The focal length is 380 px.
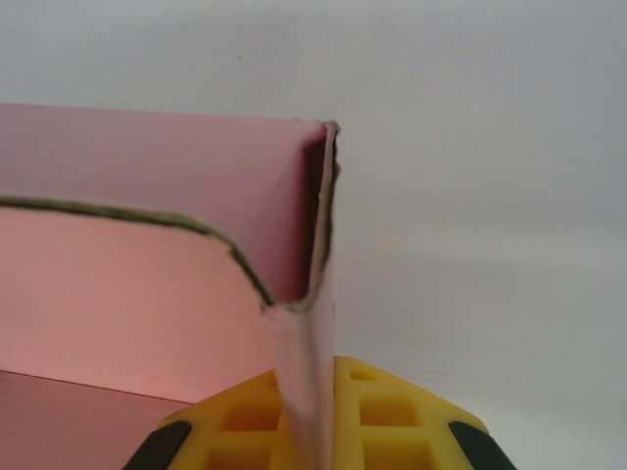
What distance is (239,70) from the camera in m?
0.31

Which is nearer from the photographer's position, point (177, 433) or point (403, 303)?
point (177, 433)

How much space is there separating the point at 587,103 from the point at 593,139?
0.03 m

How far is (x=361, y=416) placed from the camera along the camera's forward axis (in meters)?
0.07

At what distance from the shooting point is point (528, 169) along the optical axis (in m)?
0.24

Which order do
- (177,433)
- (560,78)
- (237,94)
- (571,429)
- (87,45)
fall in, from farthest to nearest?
(87,45) → (237,94) → (560,78) → (571,429) → (177,433)

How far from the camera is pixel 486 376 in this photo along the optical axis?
221mm

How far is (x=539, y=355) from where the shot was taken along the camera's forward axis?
0.22 metres

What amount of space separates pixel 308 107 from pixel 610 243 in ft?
0.70

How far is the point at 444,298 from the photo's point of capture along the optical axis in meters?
0.24

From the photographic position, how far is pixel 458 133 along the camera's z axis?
10.05 inches

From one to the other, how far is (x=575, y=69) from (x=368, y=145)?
0.463 ft

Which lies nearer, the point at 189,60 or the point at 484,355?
the point at 484,355

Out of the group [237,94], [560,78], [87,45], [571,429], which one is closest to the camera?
[571,429]

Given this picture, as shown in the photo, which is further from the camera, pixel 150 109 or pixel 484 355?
pixel 150 109

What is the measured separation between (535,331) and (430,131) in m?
0.14

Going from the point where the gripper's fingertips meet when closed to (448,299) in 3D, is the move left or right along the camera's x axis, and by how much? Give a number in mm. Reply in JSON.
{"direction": "right", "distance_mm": 81}

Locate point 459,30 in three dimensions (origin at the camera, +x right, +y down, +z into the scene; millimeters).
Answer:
(103, -145, 271)

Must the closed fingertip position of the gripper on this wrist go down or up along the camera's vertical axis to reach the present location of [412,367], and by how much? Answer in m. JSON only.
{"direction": "down", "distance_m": 0.045}

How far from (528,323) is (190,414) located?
21.4 centimetres

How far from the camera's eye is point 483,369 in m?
0.22

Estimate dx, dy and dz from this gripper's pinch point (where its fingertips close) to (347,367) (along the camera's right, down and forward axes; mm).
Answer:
(6, -6, -8)

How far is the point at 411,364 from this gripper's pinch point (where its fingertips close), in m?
0.16

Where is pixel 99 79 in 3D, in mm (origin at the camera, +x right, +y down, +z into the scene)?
(-196, -140, 343)

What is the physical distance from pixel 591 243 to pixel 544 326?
57 mm

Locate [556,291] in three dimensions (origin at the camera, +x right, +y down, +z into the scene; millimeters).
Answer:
(141, 33, 222)

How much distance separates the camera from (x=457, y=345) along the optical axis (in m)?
0.23
